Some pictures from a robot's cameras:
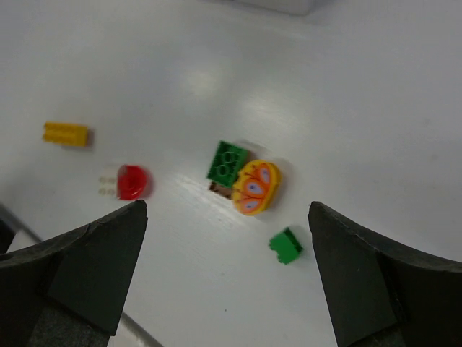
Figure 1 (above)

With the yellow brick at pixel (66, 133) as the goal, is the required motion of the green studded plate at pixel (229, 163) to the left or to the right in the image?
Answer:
Left.
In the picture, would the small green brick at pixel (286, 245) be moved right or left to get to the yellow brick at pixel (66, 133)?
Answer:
Left.
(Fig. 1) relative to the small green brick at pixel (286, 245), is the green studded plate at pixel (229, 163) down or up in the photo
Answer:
Up.
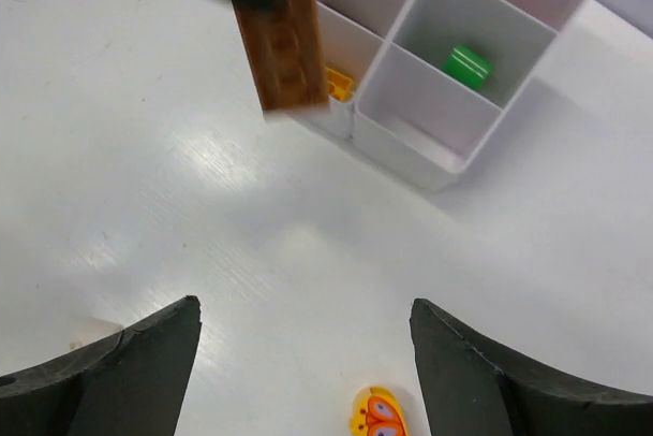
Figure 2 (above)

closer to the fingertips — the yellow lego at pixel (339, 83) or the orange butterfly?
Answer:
The orange butterfly.
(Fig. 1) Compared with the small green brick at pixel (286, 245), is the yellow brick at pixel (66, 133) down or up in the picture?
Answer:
Up.
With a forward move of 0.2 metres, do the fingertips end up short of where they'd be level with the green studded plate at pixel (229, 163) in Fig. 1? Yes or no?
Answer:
No.
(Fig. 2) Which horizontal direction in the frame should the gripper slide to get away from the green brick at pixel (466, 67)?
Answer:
Left.
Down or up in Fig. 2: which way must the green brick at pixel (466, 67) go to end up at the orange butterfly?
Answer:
Down.
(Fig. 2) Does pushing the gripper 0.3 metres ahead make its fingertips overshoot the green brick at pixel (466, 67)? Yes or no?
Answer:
Yes.
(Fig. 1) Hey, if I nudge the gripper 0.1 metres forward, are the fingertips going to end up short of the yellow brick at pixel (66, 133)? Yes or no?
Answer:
Yes.
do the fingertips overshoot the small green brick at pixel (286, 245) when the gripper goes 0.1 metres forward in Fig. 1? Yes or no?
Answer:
Yes.
